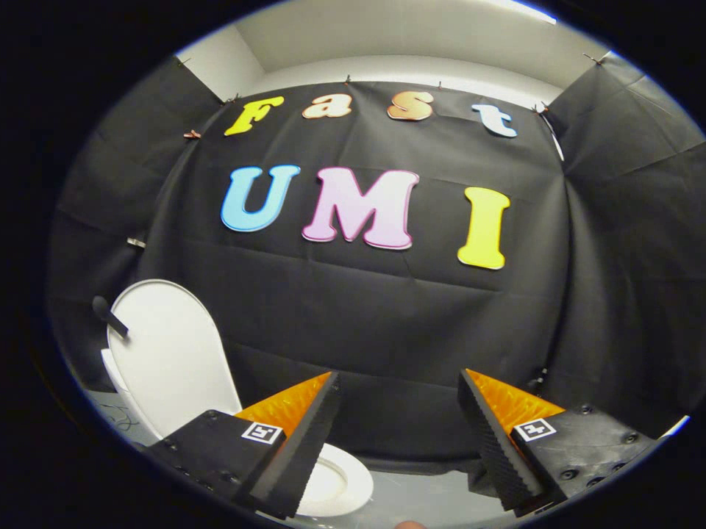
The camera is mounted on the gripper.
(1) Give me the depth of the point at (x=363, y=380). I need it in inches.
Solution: Maybe 25.7 inches.
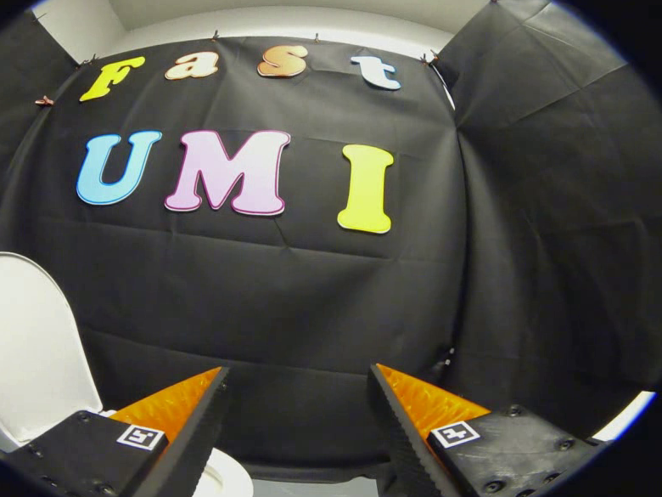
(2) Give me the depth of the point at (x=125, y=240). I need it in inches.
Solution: Maybe 25.8 inches.
